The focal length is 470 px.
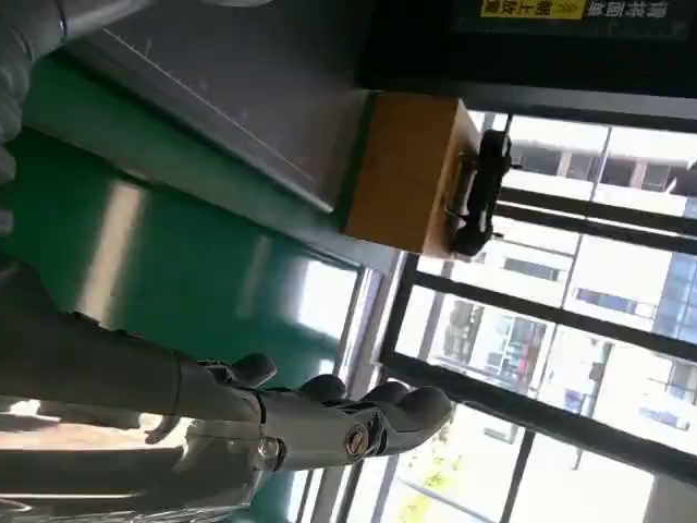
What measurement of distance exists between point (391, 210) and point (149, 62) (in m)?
0.400

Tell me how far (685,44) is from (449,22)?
0.675 feet

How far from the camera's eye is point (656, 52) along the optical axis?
0.415 meters

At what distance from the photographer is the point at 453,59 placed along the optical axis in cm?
47.8

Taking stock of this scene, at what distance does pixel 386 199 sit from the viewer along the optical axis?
63.3 centimetres

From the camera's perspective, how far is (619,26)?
42.4 cm

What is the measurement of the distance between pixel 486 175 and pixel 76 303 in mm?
523

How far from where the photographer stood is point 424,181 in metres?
0.615

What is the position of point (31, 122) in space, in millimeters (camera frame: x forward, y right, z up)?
(253, -177, 77)

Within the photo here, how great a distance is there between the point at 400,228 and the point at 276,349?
0.226 metres

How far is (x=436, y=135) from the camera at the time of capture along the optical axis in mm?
611

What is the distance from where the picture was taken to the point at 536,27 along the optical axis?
45.0 centimetres

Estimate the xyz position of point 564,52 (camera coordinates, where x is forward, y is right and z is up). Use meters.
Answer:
(0.440, 0.198, 0.192)

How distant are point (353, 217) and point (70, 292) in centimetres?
39.7

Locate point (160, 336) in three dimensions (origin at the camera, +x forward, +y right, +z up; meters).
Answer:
(0.408, -0.166, -0.066)

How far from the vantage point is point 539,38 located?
44.9 centimetres

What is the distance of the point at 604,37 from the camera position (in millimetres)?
429
